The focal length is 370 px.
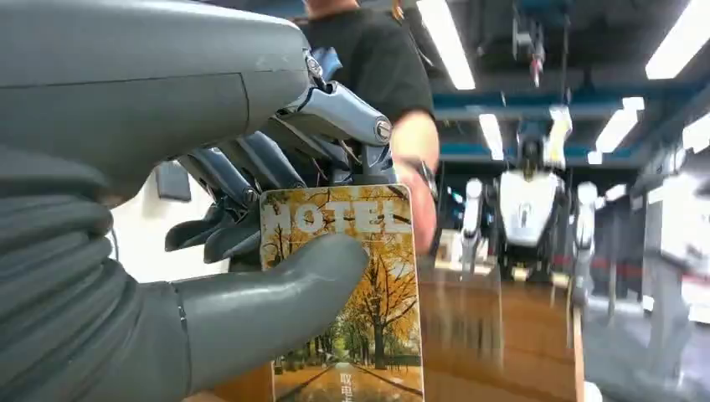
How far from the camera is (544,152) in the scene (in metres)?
1.782

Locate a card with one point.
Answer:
(369,311)

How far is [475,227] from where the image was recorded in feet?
6.246
